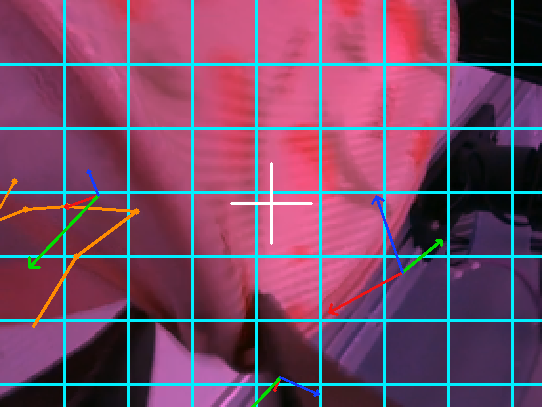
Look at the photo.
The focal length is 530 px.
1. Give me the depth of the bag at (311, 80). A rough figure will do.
approximately 16 centimetres
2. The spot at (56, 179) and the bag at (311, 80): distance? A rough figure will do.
approximately 9 centimetres
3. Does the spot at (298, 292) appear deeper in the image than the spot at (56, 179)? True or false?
true
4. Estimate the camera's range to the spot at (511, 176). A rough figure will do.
approximately 46 centimetres
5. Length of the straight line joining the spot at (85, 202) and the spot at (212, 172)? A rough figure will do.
approximately 4 centimetres
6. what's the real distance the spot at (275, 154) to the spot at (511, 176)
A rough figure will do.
approximately 37 centimetres
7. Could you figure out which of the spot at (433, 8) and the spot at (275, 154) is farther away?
the spot at (433, 8)
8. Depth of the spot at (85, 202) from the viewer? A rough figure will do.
approximately 11 centimetres
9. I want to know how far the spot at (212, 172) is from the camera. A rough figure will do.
approximately 14 centimetres
